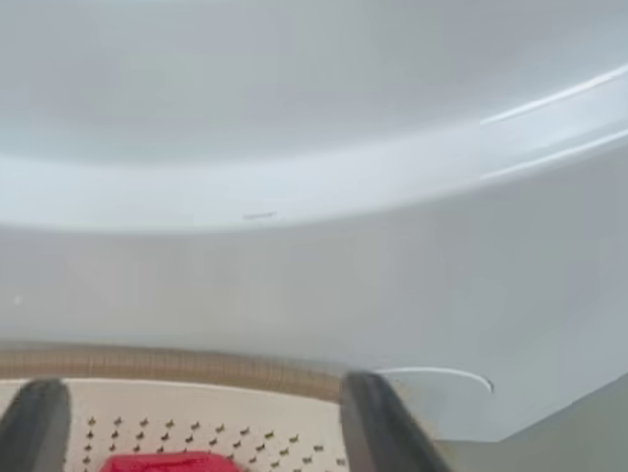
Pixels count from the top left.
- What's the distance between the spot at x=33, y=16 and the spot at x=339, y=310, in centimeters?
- 17 centimeters
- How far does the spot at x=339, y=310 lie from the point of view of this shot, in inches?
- 12 inches
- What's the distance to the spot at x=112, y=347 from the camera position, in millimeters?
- 306 millimeters
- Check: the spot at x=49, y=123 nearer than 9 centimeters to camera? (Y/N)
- N
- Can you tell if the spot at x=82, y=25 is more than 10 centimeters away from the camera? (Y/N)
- Y
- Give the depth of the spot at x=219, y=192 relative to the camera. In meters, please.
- 0.24 meters
